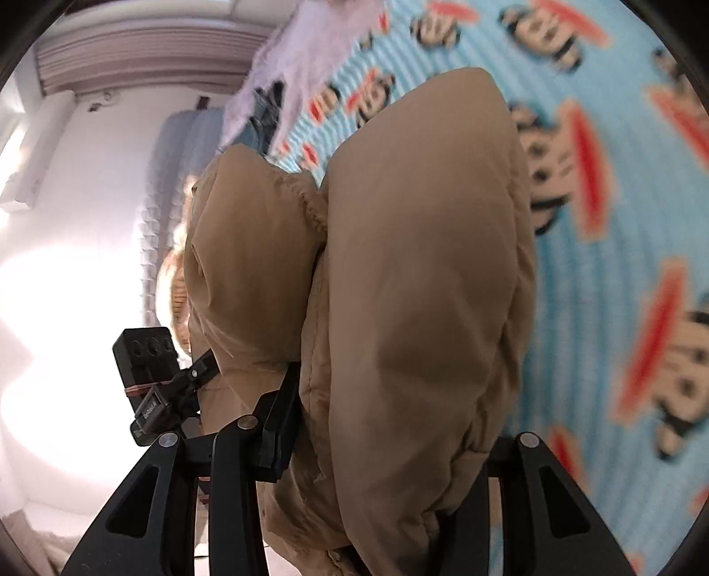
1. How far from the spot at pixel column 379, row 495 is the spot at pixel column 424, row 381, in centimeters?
roughly 3.7 centimeters
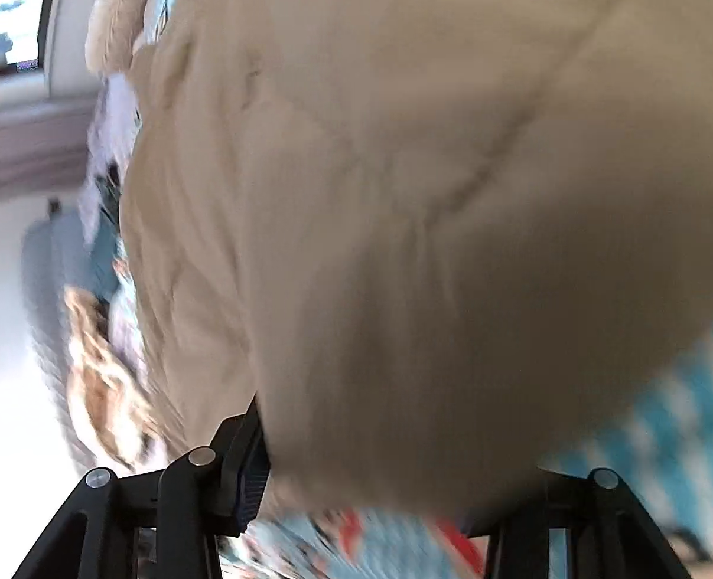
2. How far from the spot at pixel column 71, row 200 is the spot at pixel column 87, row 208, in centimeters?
roughly 76.1 centimeters
